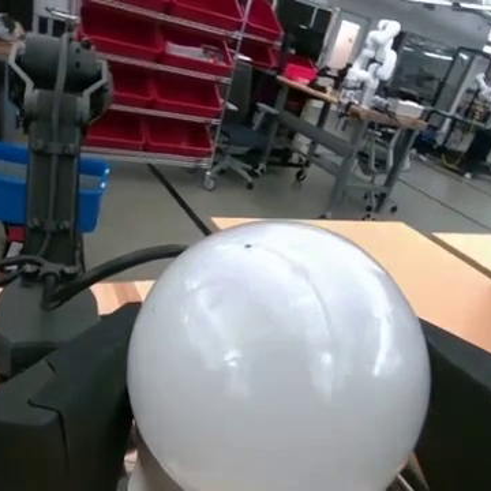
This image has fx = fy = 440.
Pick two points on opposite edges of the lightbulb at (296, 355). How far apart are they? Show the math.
Actual size ≈ 5.4 cm
Opposite edges: (128, 355), (427, 355)
Size in the image = 427 − 128 = 299 px
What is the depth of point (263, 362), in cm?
7.1
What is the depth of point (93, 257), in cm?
222.2
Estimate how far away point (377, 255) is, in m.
1.097
